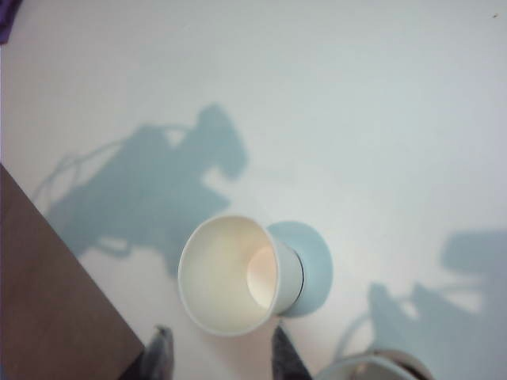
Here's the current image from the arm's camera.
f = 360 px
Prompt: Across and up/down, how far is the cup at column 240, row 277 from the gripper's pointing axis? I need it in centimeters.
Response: left by 1.0 cm; down by 15.1 cm

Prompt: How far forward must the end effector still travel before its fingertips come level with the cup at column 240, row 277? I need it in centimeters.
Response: about 16.8 cm

